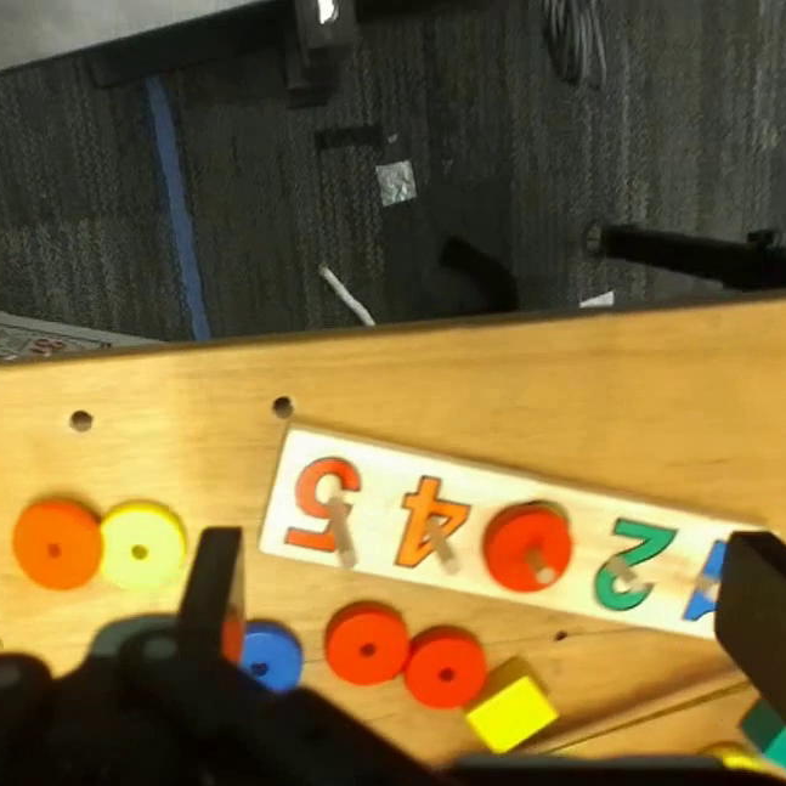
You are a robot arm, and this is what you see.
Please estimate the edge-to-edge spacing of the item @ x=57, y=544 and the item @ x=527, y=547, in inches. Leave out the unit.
6

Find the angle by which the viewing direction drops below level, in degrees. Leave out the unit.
73

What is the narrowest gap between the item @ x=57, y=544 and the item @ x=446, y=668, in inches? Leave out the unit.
5

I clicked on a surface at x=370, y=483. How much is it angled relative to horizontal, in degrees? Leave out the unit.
1

